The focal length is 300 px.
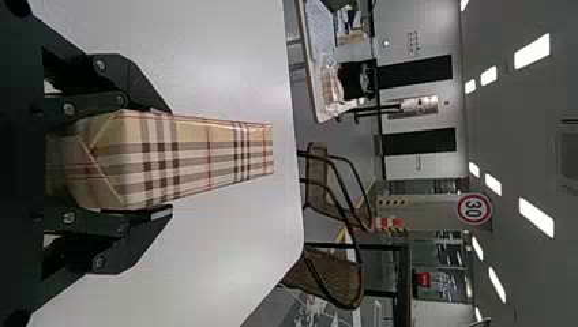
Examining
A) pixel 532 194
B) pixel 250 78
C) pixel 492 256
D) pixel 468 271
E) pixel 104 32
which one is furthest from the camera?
pixel 468 271

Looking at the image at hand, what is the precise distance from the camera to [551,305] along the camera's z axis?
4.13 metres

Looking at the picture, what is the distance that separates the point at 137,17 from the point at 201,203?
0.16 m

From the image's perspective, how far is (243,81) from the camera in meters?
0.37

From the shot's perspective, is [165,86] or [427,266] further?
[427,266]

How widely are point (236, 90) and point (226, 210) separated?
0.14 metres

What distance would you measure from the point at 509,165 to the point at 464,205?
2.01 meters

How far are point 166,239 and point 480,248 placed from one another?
942.5 cm

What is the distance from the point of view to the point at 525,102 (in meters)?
4.51

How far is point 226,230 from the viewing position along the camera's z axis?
318mm

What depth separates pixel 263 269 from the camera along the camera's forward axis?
0.39 m

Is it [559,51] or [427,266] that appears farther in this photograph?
[427,266]

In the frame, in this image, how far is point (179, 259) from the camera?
0.823 ft

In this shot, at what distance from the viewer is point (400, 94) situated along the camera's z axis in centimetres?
974.0

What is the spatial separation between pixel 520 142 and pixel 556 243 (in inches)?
67.01

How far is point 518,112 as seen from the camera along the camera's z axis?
4.81 metres

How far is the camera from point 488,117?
21.386ft

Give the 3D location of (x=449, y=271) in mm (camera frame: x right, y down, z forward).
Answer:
(5088, 3595, 9616)

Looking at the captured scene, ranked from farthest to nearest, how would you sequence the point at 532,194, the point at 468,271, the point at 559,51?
1. the point at 468,271
2. the point at 532,194
3. the point at 559,51

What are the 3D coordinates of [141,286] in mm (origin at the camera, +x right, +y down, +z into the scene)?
(-112, 91, 215)

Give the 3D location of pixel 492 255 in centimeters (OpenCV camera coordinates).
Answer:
(455.5, 213.9, 671.3)

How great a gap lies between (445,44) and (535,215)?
21.218ft

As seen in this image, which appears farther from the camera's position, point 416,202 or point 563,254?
point 416,202
